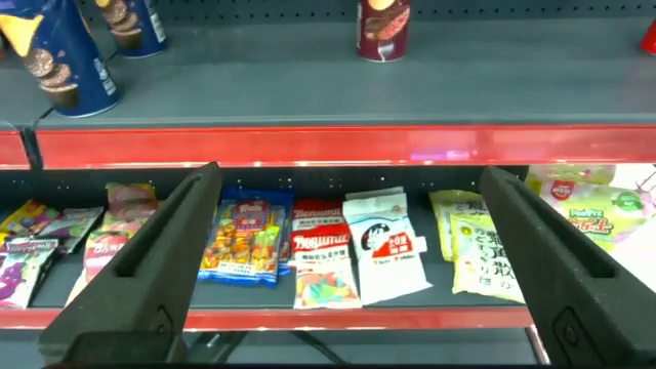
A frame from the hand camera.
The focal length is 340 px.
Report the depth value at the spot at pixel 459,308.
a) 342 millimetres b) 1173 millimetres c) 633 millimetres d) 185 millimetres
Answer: c) 633 millimetres
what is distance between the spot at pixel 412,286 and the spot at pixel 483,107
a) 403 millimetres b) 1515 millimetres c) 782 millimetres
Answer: a) 403 millimetres
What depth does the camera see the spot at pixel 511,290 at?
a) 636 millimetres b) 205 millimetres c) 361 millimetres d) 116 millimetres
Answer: a) 636 millimetres
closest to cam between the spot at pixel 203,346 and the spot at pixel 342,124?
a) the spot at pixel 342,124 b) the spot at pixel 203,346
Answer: a) the spot at pixel 342,124
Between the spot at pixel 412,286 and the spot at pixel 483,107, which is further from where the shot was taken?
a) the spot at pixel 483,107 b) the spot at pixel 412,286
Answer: b) the spot at pixel 412,286
